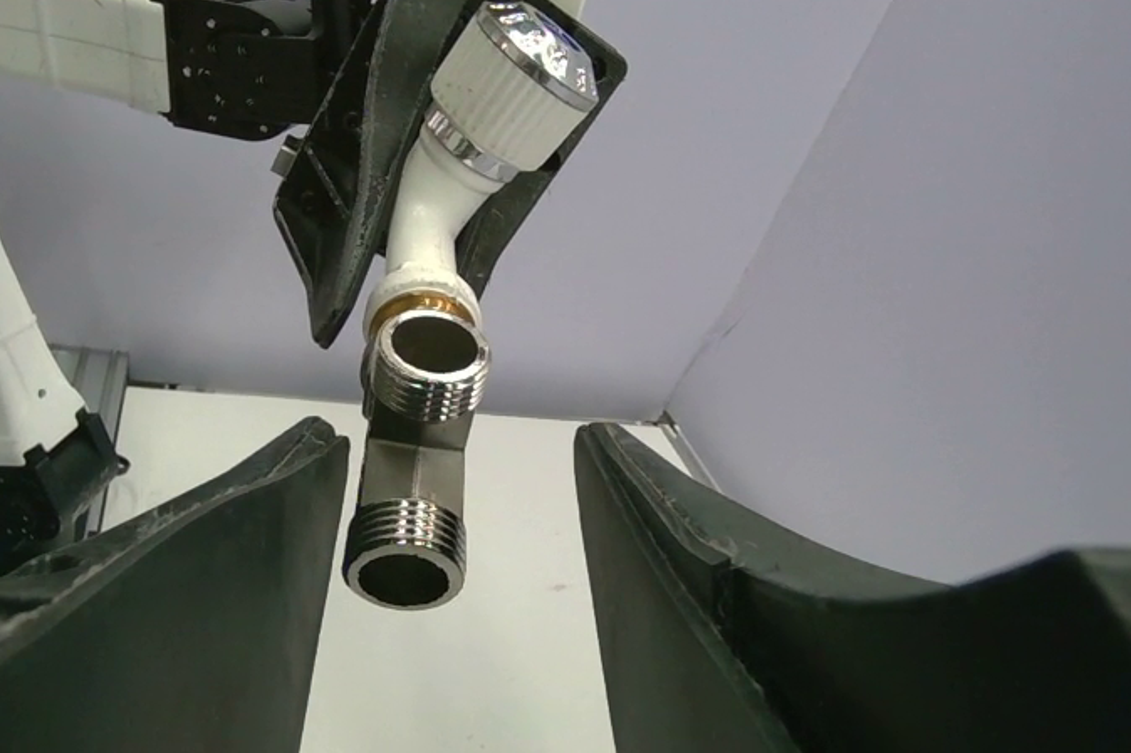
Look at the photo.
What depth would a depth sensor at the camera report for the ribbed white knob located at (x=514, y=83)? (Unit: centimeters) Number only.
17.4

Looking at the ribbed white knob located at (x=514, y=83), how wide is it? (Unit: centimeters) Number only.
3.6

